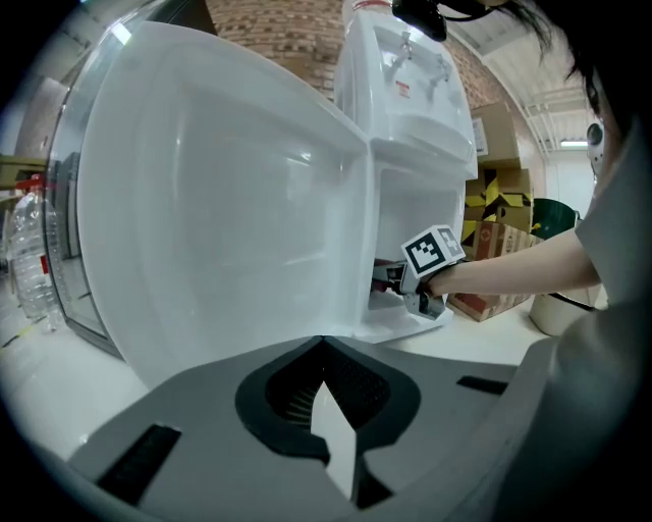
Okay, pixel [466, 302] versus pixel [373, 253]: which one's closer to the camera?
Pixel [373, 253].

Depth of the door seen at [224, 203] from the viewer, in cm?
10.5 centimeters.

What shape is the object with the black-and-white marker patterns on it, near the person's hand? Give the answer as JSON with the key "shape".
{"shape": "cube"}

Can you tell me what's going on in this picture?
A fisheye view past a grey gripper shows a large glossy white panel beside a white water dispenser with two taps, while a person's arm reaches in holding a device topped with a black-and-white marker cube, with cardboard boxes and a brick wall behind.

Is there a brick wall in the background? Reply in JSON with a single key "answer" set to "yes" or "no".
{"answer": "yes"}

